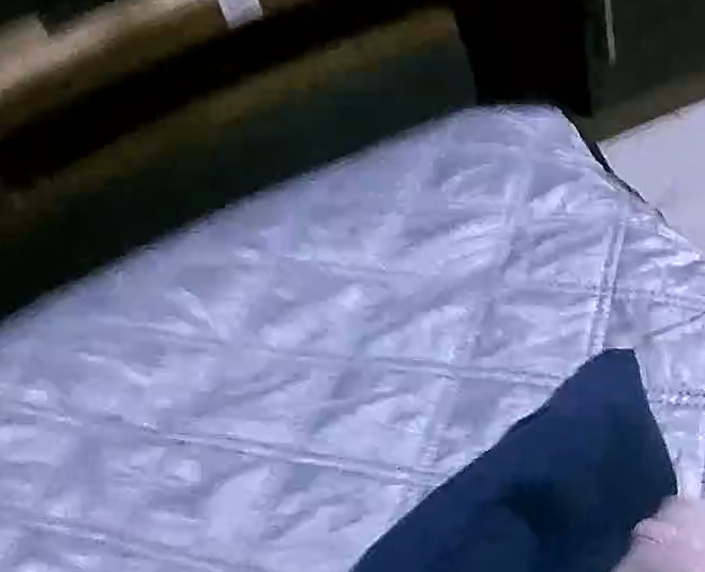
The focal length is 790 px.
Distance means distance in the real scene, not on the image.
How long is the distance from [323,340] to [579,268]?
11.6 centimetres

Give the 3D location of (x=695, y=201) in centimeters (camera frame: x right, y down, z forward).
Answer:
(47.2, -13.3, 103.6)

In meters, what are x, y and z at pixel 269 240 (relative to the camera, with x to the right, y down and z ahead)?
(-0.041, -0.023, 0.400)

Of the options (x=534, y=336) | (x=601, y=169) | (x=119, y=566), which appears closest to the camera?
(x=119, y=566)

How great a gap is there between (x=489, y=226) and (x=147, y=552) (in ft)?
0.699

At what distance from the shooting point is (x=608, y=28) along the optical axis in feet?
3.445

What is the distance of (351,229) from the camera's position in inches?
15.44

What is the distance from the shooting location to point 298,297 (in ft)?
1.186

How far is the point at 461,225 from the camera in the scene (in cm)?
37.9

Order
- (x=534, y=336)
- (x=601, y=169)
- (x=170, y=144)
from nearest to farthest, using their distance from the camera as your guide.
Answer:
(x=534, y=336) → (x=601, y=169) → (x=170, y=144)

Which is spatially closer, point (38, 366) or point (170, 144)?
point (38, 366)

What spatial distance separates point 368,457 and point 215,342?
101 mm

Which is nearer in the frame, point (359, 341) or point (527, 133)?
point (359, 341)

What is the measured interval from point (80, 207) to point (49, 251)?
0.198ft

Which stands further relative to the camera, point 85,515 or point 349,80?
point 349,80

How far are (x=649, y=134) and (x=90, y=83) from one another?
83.0 centimetres

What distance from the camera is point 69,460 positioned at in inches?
12.39

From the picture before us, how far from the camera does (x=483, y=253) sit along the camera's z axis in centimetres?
36.1

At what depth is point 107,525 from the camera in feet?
0.932

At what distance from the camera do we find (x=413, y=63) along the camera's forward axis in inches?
36.59

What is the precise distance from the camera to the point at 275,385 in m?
0.323

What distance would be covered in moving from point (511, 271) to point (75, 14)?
26.89 inches

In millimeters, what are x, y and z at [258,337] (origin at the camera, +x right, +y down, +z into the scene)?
(-41, 22, 347)
